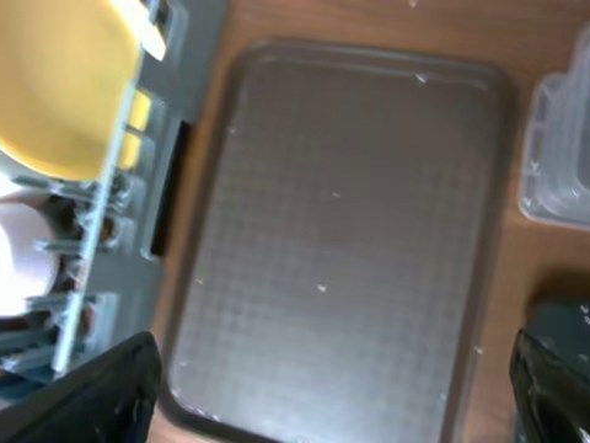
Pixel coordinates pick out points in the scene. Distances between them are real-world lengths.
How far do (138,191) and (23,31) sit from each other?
16.8cm

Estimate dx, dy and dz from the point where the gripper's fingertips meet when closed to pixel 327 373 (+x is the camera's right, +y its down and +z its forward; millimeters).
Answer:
(24, 111, 287)

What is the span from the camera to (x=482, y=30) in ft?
1.25

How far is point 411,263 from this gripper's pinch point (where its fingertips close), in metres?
0.30

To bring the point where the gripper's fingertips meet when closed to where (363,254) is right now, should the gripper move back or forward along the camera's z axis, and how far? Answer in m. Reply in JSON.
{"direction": "forward", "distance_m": 0.292}

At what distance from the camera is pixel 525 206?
351 millimetres

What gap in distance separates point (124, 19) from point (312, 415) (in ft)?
1.34

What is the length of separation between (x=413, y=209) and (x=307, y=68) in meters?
0.19

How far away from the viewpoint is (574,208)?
337 millimetres

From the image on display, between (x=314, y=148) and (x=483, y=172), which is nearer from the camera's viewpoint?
(x=483, y=172)

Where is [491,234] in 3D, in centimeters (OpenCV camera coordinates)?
(18.3, 1.2, 35.7)

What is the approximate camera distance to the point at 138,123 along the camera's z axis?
1.250 feet

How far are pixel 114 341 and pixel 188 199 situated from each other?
15.7cm

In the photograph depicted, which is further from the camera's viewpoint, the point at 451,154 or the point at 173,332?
the point at 173,332

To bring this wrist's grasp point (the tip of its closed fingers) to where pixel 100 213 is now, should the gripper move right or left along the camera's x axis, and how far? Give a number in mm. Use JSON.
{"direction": "left", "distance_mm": 174}

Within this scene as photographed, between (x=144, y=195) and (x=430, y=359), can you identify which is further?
(x=144, y=195)

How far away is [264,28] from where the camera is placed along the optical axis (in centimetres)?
44.5

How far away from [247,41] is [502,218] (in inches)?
12.92

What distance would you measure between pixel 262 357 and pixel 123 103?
0.878ft

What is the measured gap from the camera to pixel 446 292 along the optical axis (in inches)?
14.25

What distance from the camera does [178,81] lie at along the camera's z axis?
1.350 feet

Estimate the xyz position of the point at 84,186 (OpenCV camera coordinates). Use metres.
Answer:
(-0.196, -0.033, 0.389)

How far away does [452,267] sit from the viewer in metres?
0.36

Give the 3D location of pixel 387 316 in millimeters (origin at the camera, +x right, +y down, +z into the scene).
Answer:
(89, 90, 373)

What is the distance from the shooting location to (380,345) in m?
0.37
